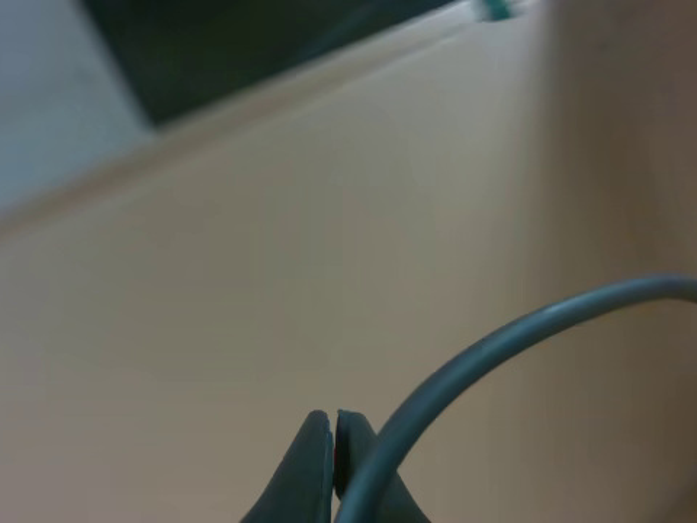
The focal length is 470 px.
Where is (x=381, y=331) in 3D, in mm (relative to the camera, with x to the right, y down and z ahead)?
(40, 87, 581)

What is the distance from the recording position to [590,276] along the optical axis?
65.5 cm

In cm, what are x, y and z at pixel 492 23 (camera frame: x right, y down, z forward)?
(19.6, -32.2, 63.7)

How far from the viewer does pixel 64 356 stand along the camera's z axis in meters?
0.49

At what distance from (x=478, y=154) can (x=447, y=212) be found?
0.297 feet

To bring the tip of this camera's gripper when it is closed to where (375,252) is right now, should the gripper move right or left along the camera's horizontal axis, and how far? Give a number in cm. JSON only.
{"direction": "right", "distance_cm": 3.5}

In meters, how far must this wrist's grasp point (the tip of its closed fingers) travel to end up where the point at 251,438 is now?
0.49

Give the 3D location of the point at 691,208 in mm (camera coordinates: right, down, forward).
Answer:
(468, -72, 645)

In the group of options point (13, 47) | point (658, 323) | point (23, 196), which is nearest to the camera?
point (23, 196)

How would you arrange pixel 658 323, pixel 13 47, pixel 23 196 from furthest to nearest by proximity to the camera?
1. pixel 658 323
2. pixel 13 47
3. pixel 23 196

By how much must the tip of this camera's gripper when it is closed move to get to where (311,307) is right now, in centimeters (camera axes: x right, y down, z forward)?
(-4.2, 2.0, 46.8)

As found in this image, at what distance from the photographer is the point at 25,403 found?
0.48 meters

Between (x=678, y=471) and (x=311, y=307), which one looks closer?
(x=311, y=307)

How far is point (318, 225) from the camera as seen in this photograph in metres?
0.57

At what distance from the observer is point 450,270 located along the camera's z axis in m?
0.61

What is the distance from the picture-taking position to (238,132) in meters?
0.55

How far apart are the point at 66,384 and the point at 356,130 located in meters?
0.44

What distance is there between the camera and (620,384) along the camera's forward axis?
0.67 m

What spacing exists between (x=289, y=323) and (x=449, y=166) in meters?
0.29

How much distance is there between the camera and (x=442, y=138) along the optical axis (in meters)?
0.61

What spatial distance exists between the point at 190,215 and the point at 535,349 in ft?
1.55

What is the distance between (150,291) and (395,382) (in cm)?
30.9

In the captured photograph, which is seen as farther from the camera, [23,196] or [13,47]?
[13,47]

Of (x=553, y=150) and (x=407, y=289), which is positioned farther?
(x=553, y=150)

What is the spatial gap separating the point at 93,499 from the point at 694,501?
32.05 inches

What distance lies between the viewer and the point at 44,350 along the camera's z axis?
19.31 inches

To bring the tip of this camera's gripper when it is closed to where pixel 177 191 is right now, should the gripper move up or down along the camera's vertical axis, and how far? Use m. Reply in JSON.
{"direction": "up", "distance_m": 0.115}
